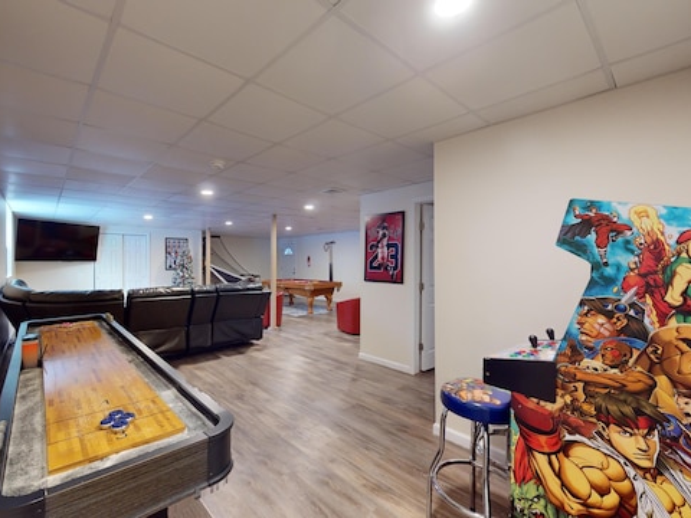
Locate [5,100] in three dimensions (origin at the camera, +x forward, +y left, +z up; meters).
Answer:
(1.73, 2.02, 0.94)

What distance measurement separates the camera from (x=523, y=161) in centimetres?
231

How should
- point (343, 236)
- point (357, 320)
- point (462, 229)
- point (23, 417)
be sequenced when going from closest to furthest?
1. point (23, 417)
2. point (462, 229)
3. point (357, 320)
4. point (343, 236)

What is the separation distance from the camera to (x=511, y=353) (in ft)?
5.55

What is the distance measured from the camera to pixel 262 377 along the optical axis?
3.81 metres

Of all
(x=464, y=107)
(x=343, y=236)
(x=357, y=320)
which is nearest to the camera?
(x=464, y=107)

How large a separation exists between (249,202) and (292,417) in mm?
3370

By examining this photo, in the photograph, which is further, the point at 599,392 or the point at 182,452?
the point at 599,392

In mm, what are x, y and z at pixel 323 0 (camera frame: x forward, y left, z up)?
(1218, 92, 950)

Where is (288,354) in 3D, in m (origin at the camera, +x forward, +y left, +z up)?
(4.80, 0.87, -1.41)

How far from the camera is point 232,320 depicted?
4.85 m

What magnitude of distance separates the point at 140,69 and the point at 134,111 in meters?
0.51

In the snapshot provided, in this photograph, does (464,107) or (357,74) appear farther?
(464,107)

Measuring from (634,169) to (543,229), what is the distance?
0.50 metres

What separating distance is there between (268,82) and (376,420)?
271 cm

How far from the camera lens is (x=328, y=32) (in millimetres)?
1388

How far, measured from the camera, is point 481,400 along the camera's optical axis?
1.78 metres

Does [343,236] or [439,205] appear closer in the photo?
[439,205]

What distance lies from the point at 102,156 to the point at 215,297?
234cm

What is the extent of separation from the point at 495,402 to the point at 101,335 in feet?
8.63

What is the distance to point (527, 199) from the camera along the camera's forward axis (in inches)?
90.2

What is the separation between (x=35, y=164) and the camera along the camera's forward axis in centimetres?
289

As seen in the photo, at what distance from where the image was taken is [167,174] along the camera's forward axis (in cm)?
336
